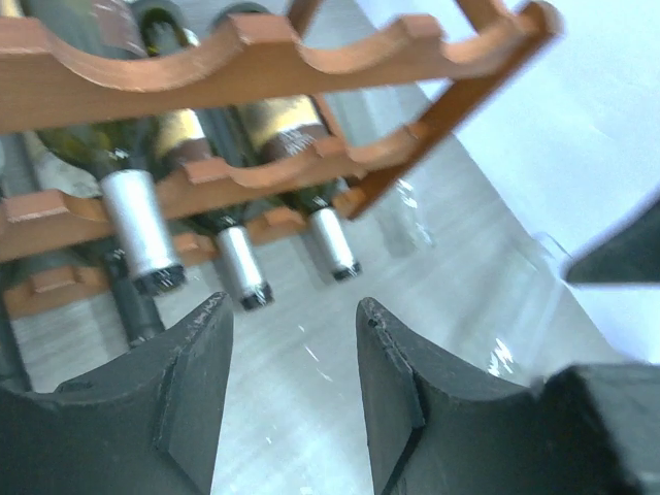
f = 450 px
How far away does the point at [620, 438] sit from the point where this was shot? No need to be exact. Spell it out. Three centimetres
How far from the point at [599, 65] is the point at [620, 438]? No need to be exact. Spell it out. Sixty-one centimetres
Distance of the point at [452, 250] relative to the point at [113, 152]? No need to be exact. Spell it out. Forty-two centimetres
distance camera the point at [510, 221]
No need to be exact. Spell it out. Sixty-two centimetres
